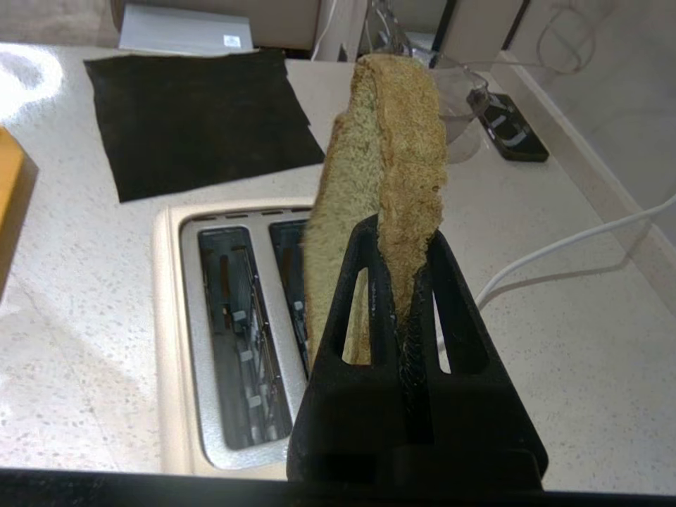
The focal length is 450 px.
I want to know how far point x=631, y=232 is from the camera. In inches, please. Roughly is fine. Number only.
23

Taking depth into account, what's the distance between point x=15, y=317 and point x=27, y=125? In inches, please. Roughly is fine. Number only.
10

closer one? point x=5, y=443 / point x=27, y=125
point x=5, y=443

